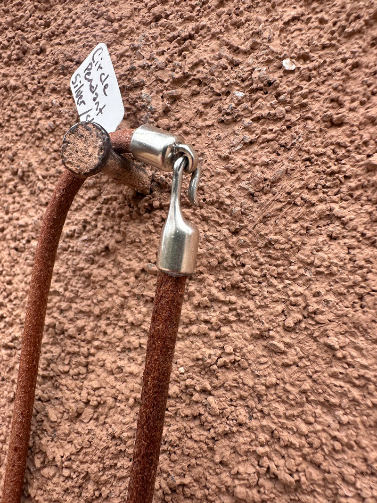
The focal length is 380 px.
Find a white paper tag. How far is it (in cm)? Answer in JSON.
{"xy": [98, 90], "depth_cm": 7.7}
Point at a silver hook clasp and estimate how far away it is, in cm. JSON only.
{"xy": [178, 230], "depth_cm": 5.5}
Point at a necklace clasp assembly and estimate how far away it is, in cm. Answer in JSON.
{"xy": [176, 222], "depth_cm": 5.6}
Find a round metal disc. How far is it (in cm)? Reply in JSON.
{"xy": [85, 149], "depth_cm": 6.0}
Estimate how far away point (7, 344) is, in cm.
8.4
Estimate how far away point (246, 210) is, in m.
0.07
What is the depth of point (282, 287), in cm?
6.6
